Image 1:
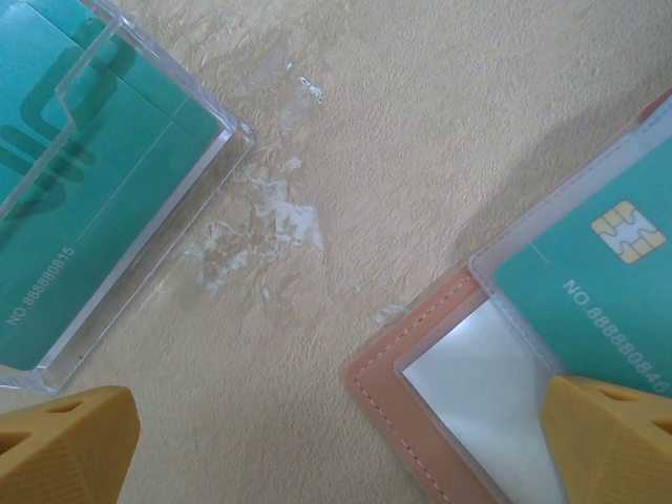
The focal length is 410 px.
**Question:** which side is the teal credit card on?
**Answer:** right

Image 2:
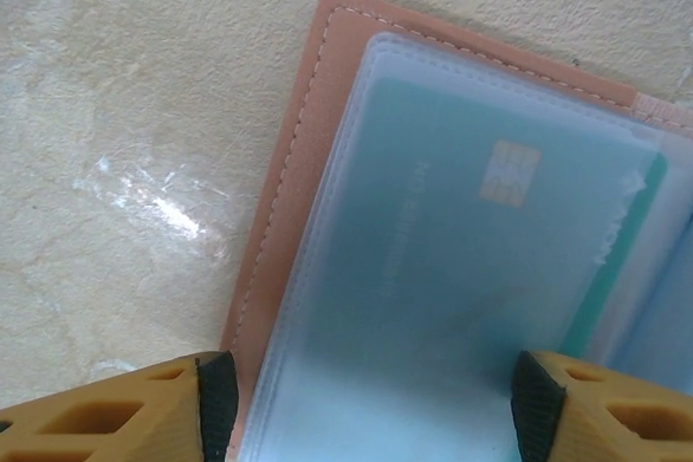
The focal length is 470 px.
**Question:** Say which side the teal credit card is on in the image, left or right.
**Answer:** right

